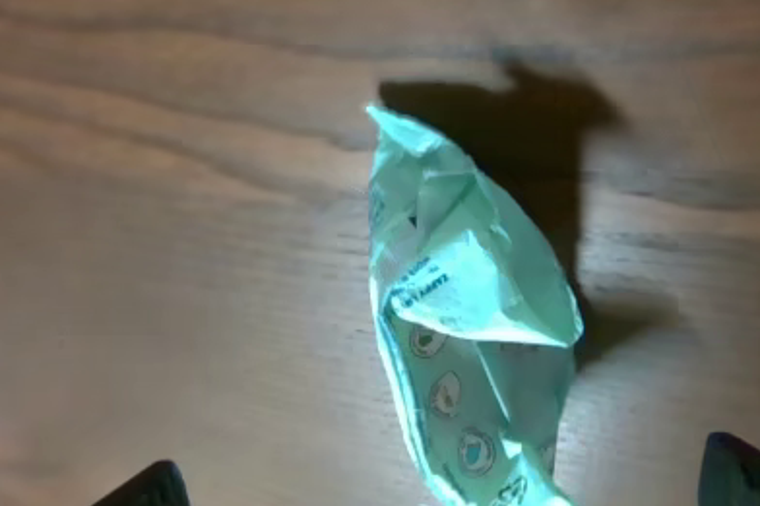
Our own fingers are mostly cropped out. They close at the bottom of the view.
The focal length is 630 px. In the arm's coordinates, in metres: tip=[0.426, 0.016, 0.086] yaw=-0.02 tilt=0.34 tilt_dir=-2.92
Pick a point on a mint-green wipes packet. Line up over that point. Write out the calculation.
Mint-green wipes packet: pixel (472, 295)
Where the gripper would land: (495, 333)
Gap right in the picture ≈ -0.005 m
Gap up in the picture ≈ 0.009 m
Picture right, in the arm's axes = (cos(yaw), sin(yaw)) = (cos(-0.02), sin(-0.02)) = (1.000, -0.020)
Picture up, in the arm's axes = (-sin(yaw), cos(yaw)) = (0.020, 1.000)
Move = gap right × picture right + gap up × picture up = -0.005 × (1.000, -0.020) + 0.009 × (0.020, 1.000) = (-0.005, 0.009) m
Goal = tip + move = (0.426, 0.016) + (-0.005, 0.009) = (0.421, 0.025) m
Length of the move = √((-0.005)² + 0.009²) = 0.010 m
Lined up before the move (within 0.02 m)? 0.010 < 0.02, so yes
